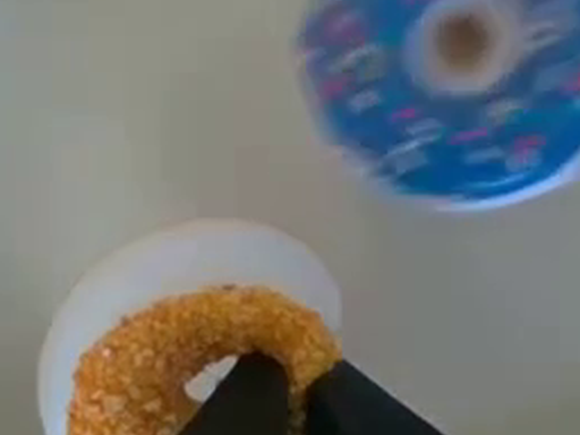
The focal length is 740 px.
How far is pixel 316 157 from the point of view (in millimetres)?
131

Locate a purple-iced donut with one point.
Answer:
[472,39]

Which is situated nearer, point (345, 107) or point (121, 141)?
point (345, 107)

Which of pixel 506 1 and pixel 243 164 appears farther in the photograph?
pixel 243 164

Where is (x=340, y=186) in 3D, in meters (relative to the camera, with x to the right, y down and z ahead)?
(0.009, -0.005, 0.130)

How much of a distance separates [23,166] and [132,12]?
3.7 centimetres

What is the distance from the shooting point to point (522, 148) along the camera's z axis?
0.343ft

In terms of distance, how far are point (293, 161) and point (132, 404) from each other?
0.171ft

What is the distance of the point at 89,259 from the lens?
0.144 m

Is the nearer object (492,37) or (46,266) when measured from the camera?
(492,37)

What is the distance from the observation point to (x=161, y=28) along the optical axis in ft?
0.443

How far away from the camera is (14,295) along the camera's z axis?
145mm

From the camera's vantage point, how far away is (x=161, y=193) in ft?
0.454

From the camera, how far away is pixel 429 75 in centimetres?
10.6

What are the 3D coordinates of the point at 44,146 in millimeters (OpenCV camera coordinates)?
(-49, -14, 143)

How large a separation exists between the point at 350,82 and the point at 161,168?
0.046 meters

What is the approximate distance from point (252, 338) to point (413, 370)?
0.041 m

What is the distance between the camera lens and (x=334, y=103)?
0.109 meters

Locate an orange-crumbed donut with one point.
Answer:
(155,365)
